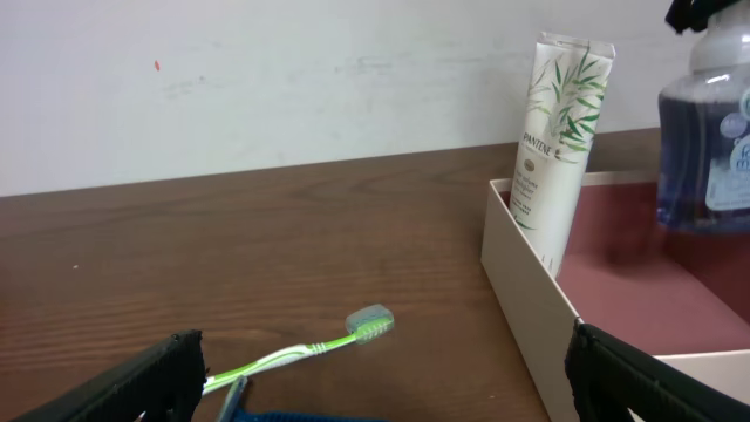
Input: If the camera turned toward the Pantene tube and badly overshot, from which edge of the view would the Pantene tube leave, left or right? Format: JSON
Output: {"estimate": "left"}
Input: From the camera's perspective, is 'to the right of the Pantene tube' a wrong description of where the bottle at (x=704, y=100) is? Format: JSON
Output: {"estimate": "no"}
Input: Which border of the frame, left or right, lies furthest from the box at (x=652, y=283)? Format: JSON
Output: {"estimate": "left"}
